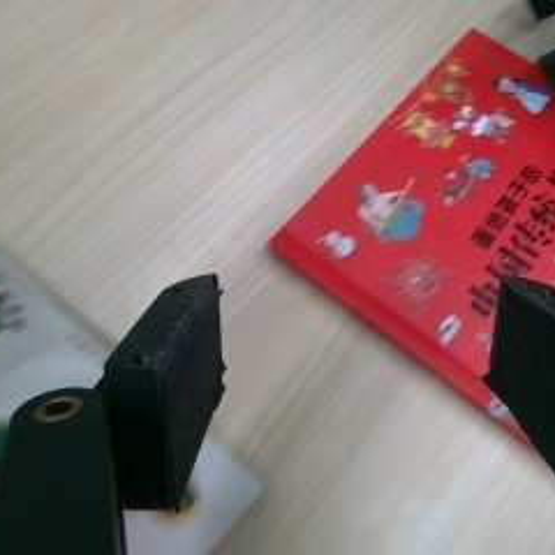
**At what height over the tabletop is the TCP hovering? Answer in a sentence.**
The tips are 105 millimetres up.

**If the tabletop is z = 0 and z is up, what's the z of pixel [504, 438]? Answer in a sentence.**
It's 0 millimetres up.

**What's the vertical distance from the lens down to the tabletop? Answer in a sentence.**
It's 212 millimetres up.

